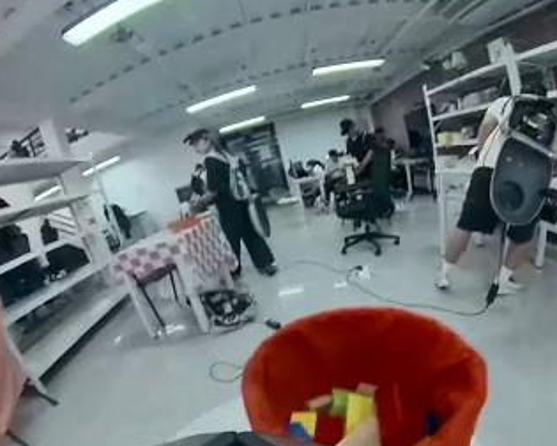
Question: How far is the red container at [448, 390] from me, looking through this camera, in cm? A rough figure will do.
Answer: approx. 16 centimeters

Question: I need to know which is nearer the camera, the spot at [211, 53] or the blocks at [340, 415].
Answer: the blocks at [340, 415]

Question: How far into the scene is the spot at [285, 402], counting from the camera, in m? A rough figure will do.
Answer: approx. 0.24 meters

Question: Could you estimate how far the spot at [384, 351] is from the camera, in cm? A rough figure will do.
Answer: approx. 24 centimeters

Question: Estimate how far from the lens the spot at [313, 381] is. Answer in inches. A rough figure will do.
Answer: approx. 10 inches

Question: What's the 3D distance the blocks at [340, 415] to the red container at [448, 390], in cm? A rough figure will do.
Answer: approx. 14 centimeters

